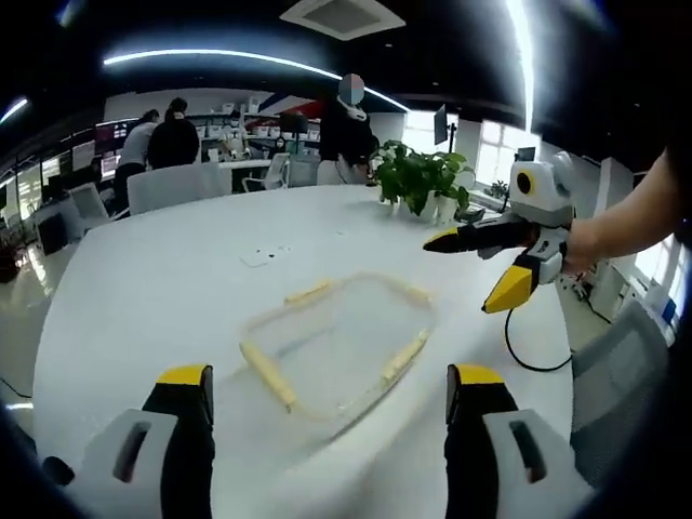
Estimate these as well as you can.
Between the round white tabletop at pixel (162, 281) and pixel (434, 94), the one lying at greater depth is pixel (434, 94).
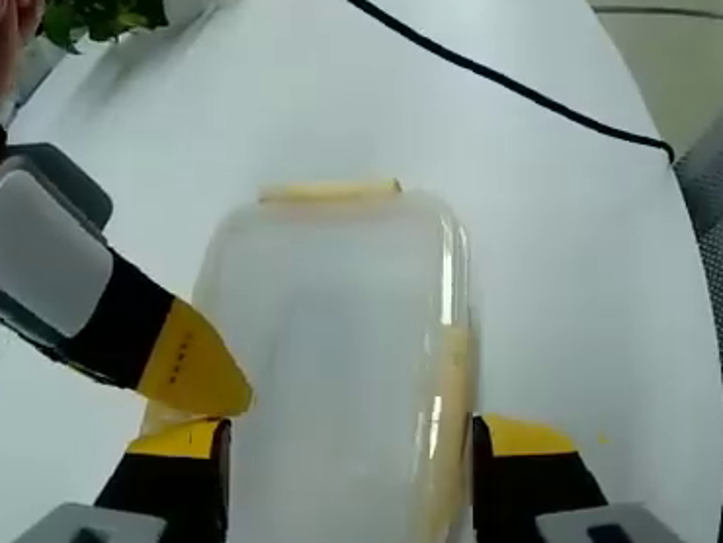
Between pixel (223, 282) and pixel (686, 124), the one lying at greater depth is pixel (686, 124).
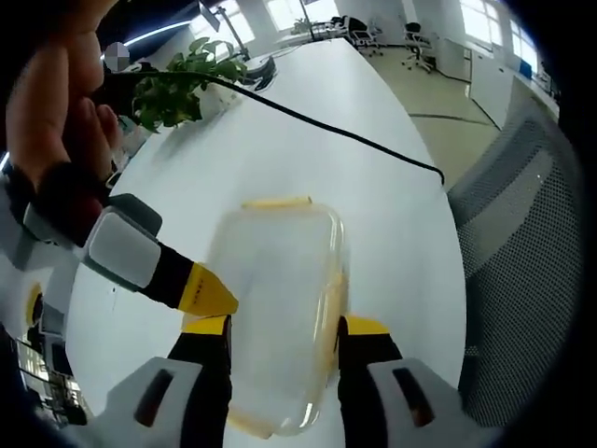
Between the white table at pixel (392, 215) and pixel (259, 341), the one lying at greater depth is the white table at pixel (392, 215).
